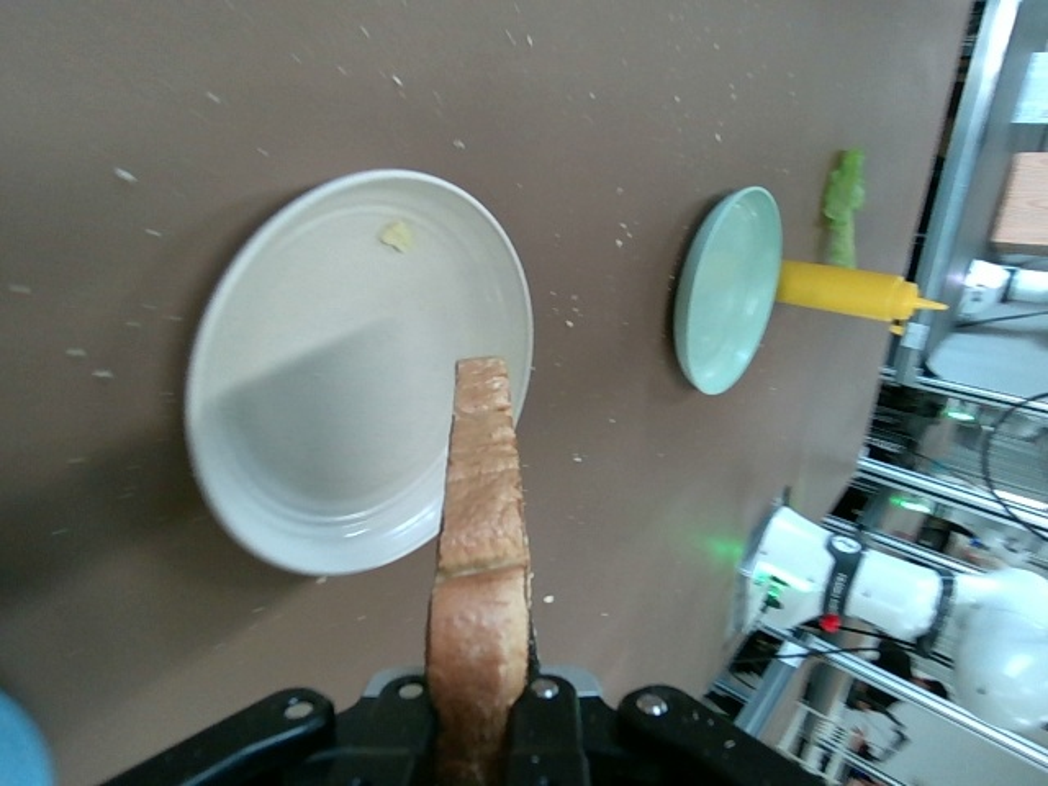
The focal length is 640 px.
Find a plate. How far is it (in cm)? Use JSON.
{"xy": [383, 277], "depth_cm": 31.0}
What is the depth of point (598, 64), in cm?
39.7
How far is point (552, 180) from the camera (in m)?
0.395
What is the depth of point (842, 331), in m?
1.070
